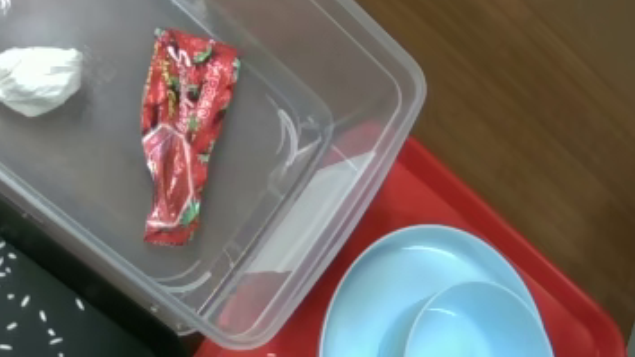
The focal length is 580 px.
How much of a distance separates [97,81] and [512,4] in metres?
0.371

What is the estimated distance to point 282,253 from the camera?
0.304m

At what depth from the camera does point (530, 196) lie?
48.8 cm

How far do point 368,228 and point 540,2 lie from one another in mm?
288

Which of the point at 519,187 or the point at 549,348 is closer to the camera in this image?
the point at 549,348

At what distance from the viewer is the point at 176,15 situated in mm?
377

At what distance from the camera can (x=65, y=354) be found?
297 mm

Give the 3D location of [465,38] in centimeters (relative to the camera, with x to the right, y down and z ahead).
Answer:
(12.1, -11.5, 49.9)

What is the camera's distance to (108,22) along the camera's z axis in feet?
1.167

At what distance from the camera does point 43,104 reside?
0.305 meters

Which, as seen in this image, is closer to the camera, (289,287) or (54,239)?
(289,287)

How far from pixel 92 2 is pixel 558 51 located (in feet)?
1.327

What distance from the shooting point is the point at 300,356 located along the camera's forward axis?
0.359 m

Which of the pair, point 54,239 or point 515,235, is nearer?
point 54,239

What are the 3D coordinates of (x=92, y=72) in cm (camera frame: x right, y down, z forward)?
(-13.6, -6.4, 34.3)

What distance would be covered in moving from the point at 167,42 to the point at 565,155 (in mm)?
351

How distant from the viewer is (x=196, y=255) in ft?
1.131
